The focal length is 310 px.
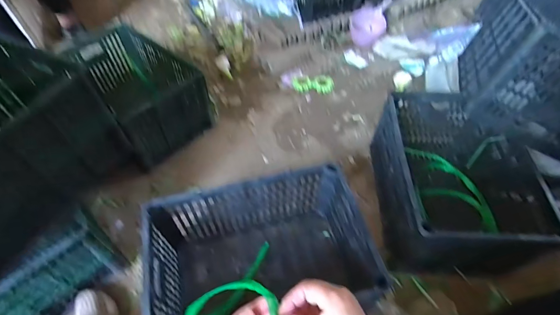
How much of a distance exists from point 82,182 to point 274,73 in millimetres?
860

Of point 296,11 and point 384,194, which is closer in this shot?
point 384,194

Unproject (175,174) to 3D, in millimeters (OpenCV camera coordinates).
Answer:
(-346, 55, 1019)

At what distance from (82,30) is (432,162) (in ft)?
5.321

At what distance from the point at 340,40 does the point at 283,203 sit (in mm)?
997

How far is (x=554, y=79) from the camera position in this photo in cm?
72.1

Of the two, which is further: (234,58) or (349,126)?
(234,58)

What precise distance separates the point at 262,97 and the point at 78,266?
835 millimetres

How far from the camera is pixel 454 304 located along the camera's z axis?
2.379ft

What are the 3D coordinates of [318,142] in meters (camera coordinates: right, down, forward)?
(0.136, -0.052, 1.094)

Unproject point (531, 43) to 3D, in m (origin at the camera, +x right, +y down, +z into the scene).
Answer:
(0.542, -0.244, 0.671)

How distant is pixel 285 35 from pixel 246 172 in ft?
2.148

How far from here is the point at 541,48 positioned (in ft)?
2.173

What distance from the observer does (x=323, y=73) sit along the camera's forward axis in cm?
134.4

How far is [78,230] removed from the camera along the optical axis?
0.618 metres

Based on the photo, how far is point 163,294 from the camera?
0.616m

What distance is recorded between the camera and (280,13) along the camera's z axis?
1463 mm

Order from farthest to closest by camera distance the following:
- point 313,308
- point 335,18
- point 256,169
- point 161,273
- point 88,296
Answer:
point 335,18, point 256,169, point 88,296, point 161,273, point 313,308

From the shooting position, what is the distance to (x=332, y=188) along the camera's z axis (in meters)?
0.748

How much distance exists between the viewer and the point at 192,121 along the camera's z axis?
1.013 meters

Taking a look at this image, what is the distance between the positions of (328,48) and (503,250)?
3.470ft

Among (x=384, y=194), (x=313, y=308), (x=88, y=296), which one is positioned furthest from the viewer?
(x=384, y=194)
